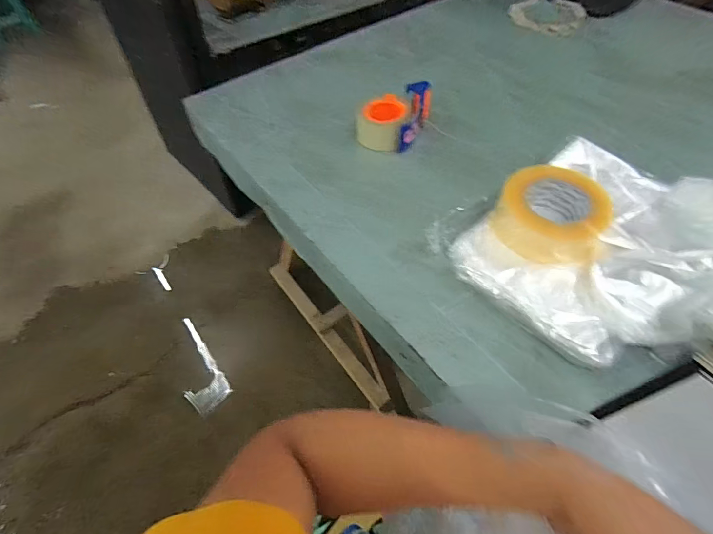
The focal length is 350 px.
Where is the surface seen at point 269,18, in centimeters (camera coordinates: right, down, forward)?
(-34.6, -99.4, 140.7)

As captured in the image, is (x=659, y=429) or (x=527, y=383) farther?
(x=527, y=383)

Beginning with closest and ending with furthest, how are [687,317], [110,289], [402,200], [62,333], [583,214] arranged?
[687,317] < [583,214] < [402,200] < [62,333] < [110,289]

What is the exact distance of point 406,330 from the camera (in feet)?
1.447

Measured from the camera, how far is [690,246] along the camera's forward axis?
0.426 m

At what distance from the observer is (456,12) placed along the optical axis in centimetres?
98.9

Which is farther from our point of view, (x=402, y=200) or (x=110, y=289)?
(x=110, y=289)

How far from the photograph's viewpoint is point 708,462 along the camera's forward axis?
0.218m

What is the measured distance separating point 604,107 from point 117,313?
80.20 inches

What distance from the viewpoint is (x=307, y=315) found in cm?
115.5

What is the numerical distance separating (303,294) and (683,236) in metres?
0.960

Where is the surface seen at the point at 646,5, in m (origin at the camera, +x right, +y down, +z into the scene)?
(0.700, -0.631, 0.846)

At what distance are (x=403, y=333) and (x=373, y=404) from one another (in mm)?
654

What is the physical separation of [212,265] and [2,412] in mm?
971

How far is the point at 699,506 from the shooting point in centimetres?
22.6

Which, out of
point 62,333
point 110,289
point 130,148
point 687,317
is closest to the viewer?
point 687,317

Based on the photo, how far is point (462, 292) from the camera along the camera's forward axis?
0.461 meters

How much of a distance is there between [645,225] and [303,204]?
0.479 metres

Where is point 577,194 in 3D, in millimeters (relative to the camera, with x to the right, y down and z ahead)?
(293, -96, 465)

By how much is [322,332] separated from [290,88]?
697 mm

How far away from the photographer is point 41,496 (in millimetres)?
1137

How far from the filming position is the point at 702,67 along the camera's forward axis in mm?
743

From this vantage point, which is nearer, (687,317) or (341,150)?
(687,317)
